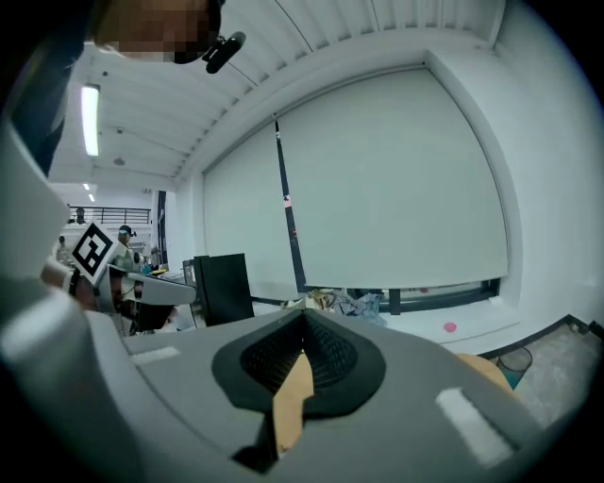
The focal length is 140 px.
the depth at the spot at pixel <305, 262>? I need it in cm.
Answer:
It's about 131.5 cm away.
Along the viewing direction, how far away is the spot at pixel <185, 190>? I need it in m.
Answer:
Roughly 2.171 m.
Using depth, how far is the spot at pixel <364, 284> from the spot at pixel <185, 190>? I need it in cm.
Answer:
Just about 322.7 cm.
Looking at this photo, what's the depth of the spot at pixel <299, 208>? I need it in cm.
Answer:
The camera is 129.2 cm from the spot at pixel <299, 208>.
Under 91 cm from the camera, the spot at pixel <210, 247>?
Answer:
no
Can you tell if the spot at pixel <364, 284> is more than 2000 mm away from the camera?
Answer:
no
